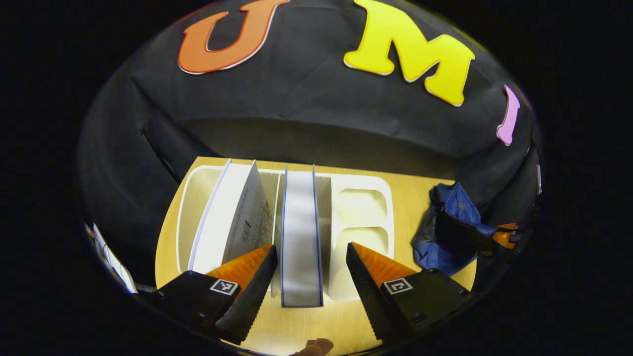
1. Is the spot at [305, 69] less than 47 cm from the camera?
yes
2. Distance from camera to the spot at [360, 153]: does it exceed 30 cm?
yes
3. What is the distance between the camera and the spot at [328, 131] (cm)?
35.0 cm
4. Next: depth of the spot at [401, 239] minus depth of the spot at [374, 251]. In cm, please.
22.2 cm
5. The spot at [185, 201] is how far from the camera (cm)?
18.3 cm
6. In three-dimensional space, how far apart are the spot at [305, 69] and the spot at [185, 201] (cm)?
34.3 cm
7. Along the viewing direction, how far away is the spot at [382, 224] (cm)?
20.2 cm
